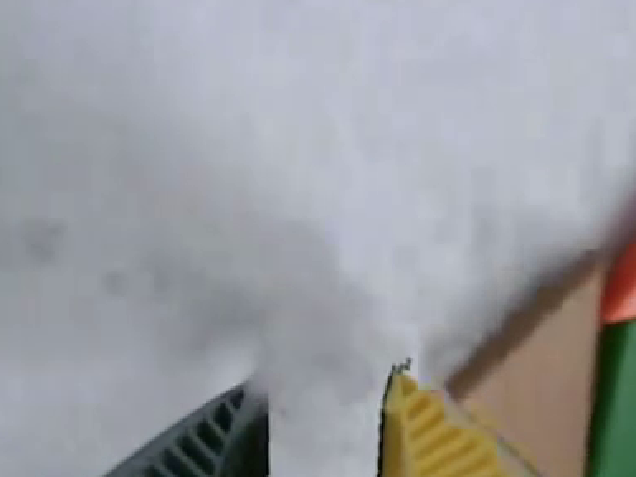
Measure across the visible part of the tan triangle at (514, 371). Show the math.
True span ~ 2.2 cm
Edges: (463, 366), (593, 381)
Span in the image = sqrt((593 - 463)**2 + (381 - 366)**2) = 131 px
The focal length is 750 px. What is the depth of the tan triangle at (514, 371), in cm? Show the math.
Distance = focal length * true span / span in the image = 750 * 2.2 / 131 = 12.6 cm
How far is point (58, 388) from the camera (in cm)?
13.8
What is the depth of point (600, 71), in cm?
11.9
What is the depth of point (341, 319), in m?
0.133
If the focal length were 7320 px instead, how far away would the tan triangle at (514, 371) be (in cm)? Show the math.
Distance = focal length * true span / span in the image = 7320 * 2.2 / 131 = 122.9 cm
